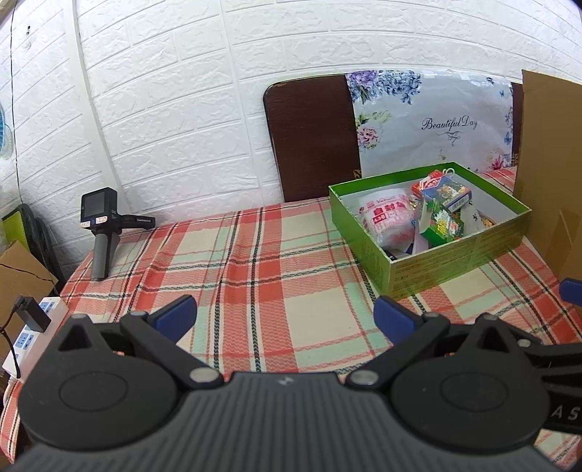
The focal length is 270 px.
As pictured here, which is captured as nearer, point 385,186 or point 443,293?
point 443,293

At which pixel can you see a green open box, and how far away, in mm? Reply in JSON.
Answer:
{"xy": [455, 256], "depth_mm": 280}

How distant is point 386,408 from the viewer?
48 mm

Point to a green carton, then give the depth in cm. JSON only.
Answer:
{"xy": [446, 223], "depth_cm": 30.1}

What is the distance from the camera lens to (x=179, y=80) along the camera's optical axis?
443 millimetres

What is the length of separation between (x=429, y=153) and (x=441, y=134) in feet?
0.175

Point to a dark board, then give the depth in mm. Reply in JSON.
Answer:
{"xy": [313, 138], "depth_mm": 510}

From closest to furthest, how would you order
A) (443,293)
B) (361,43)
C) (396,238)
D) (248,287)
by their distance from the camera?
(443,293)
(396,238)
(248,287)
(361,43)

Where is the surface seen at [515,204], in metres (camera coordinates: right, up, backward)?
(0.366, 0.046, -0.309)

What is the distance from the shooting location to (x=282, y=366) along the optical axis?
0.261 metres

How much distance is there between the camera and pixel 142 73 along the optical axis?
1.389ft

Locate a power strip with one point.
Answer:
(27,334)

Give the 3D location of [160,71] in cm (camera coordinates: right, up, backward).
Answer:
(-24.4, 32.3, -42.7)

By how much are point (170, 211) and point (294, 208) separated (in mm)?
286

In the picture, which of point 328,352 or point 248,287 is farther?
point 248,287

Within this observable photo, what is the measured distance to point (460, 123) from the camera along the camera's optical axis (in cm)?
48.7

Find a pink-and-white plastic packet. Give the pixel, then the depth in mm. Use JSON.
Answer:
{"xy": [387, 218], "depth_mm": 336}

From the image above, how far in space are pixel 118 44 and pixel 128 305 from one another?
0.511 m

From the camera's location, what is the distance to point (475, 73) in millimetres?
440

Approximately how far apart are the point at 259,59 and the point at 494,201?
0.493 metres

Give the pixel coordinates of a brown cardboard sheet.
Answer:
[553, 163]

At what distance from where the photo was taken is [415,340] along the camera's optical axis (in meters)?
0.072

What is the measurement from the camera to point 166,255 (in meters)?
0.460
